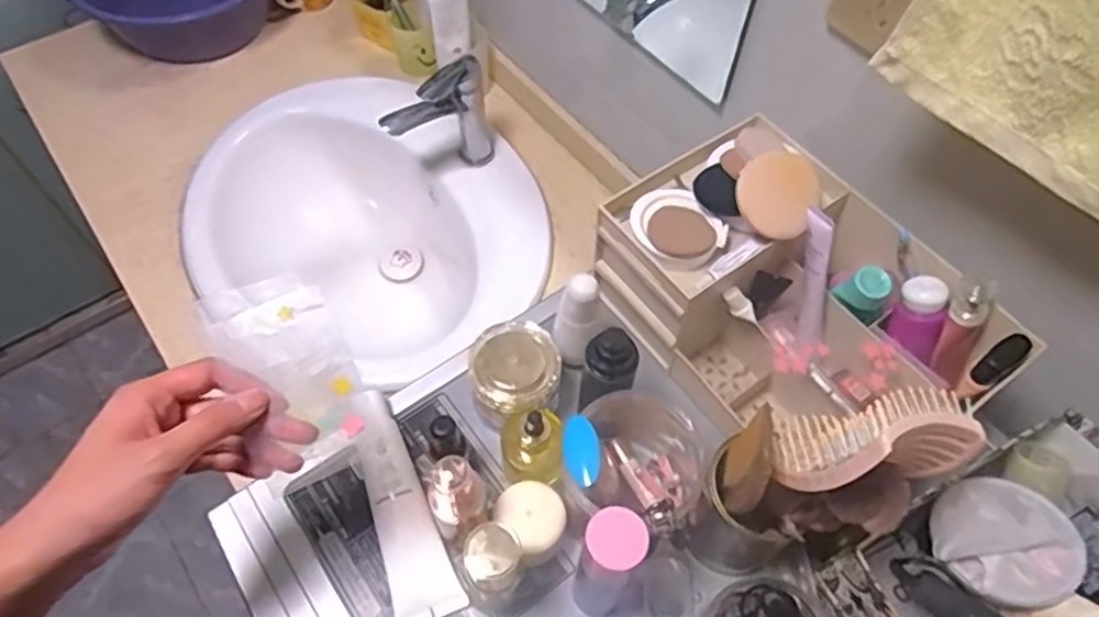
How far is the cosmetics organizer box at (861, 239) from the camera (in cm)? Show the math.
Endpoints: (747, 119), (1037, 358)
True size: about 30.5 cm
Apparent size = sqrt((1037 - 747)^2 + (358 - 119)^2) = 376 px
Focal length: about 720 px
Depth = focal length * true size / apparent size = 720 * 30.5 / 376 = 58.4 cm
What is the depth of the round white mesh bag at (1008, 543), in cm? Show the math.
Endpoints: (930, 544), (1086, 545)
True size: about 10.6 cm
Apparent size = sqrt((1086 - 930)^2 + (545 - 544)^2) = 156 px
Depth = focal length * true size / apparent size = 720 * 10.6 / 156 = 48.9 cm
